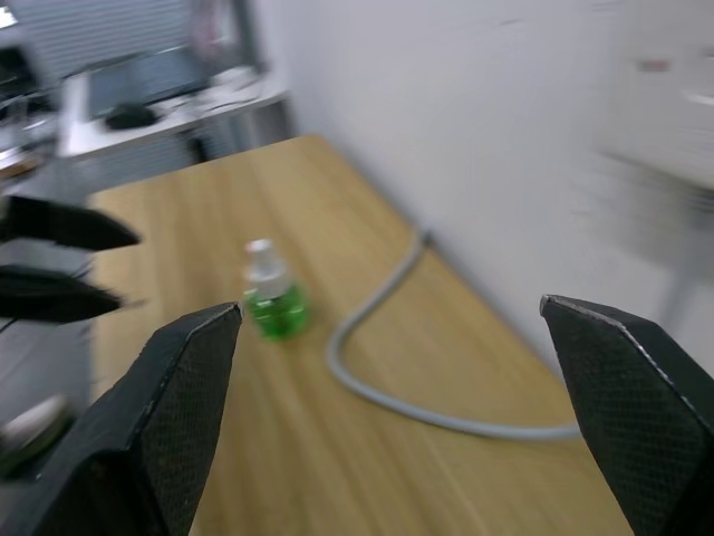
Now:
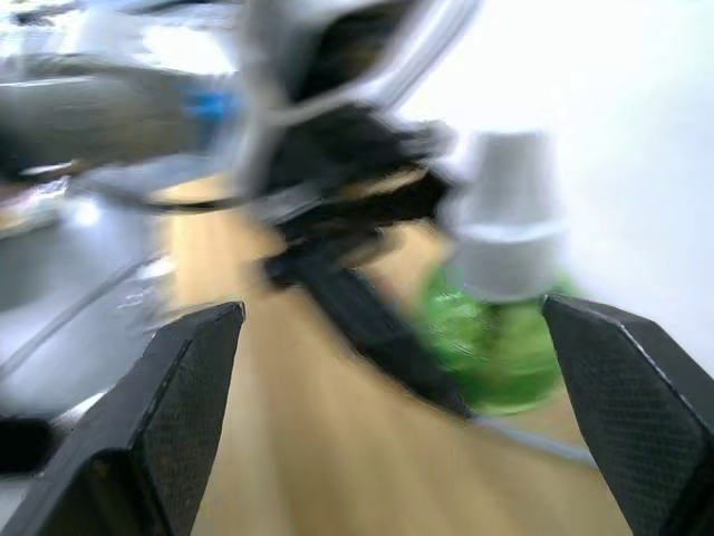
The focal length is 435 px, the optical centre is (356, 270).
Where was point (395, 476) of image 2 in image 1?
[306, 451]
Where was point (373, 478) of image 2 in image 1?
[285, 455]
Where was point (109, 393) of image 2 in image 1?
on the gripper
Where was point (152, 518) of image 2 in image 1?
on the gripper
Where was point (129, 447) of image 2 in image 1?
on the gripper
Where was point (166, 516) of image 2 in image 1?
on the gripper
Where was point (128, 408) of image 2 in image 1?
on the gripper
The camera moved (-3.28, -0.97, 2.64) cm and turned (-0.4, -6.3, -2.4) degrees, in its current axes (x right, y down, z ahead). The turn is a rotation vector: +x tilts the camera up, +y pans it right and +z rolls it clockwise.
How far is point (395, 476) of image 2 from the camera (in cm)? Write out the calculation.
In image 1: (306, 451)
Lens distortion: small
With the camera's turn undone = (306, 451) rotated by (0.4, 6.3, 2.4) degrees = (347, 445)
Parallax in x = 347 - 395 = -48 px
Pixels from centre = 347 - 356 = -9 px
Depth = (focal length * move right - pixels from centre * move ahead) / parallax = (435 * (-3.28) - (-9) * 2.64) / (-48) = (-1426.8 - (-23.76)) / (-48) = -1403.04 / (-48) = 29.2 cm
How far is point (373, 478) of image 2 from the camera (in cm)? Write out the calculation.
In image 1: (285, 455)
Lens distortion: small
With the camera's turn undone = (285, 455) rotated by (0.4, 6.3, 2.4) degrees = (326, 447)
Parallax in x = 326 - 373 = -47 px
Pixels from centre = 326 - 356 = -30 px
Depth = (focal length * move right - pixels from centre * move ahead) / parallax = (435 * (-3.28) - (-30) * 2.64) / (-47) = (-1426.8 - (-79.2)) / (-47) = -1347.6 / (-47) = 28.7 cm
